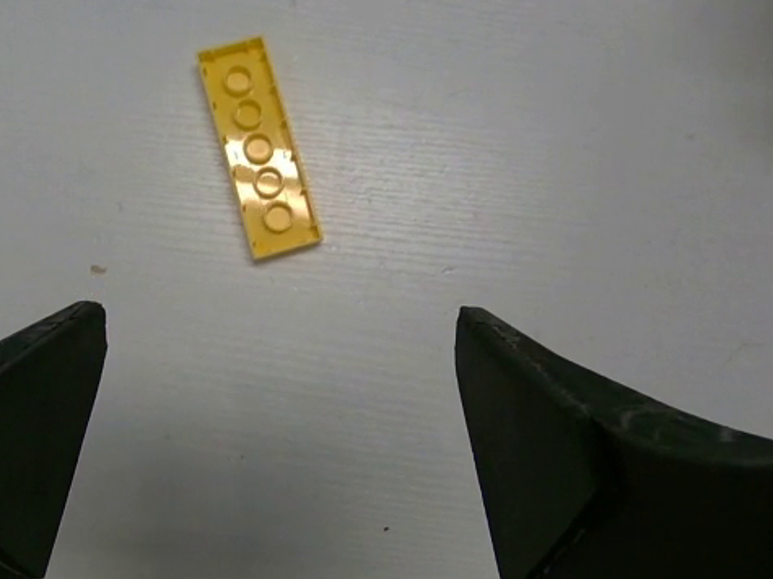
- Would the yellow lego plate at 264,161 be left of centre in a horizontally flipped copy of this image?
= no
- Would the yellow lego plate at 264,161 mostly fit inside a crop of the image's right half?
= no
